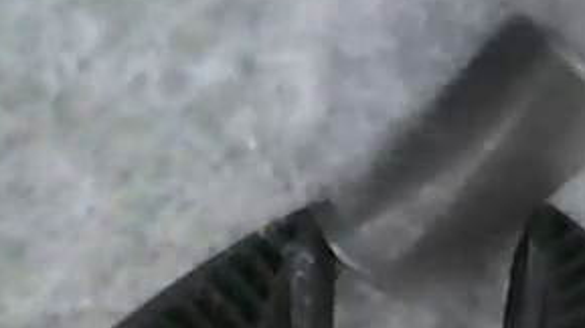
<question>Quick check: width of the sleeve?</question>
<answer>I'd estimate 18 mm.</answer>
